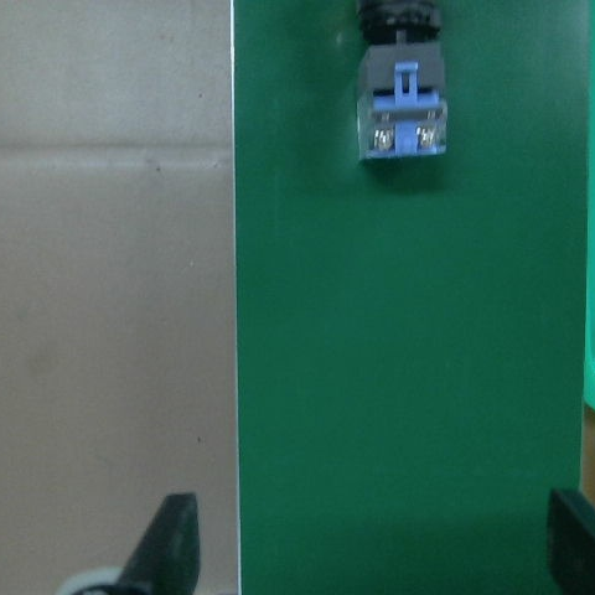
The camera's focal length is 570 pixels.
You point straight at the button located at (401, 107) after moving 16 mm to the right and 126 mm up.
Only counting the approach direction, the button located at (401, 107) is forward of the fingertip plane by 71 mm.
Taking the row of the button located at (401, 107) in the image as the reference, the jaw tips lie below it.
